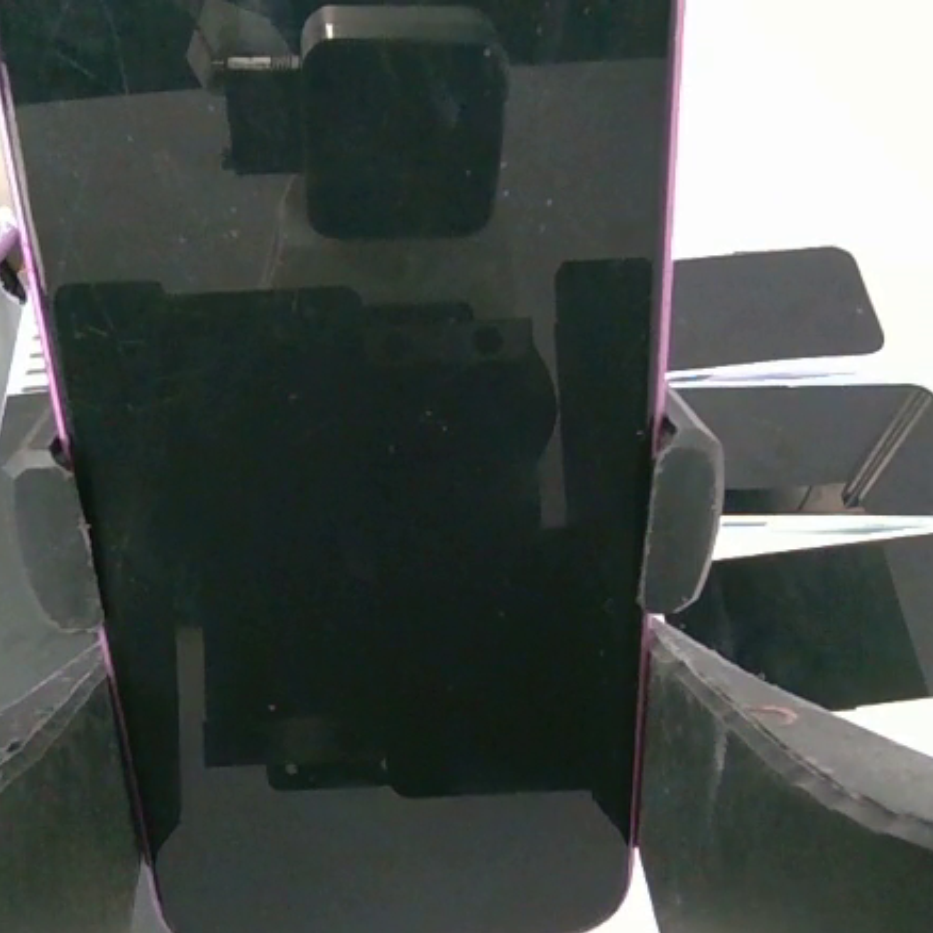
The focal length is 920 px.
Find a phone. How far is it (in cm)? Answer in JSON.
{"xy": [341, 201], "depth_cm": 10.4}
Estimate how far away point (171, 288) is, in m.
0.106
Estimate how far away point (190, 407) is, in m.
0.111
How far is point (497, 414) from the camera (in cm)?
11.3
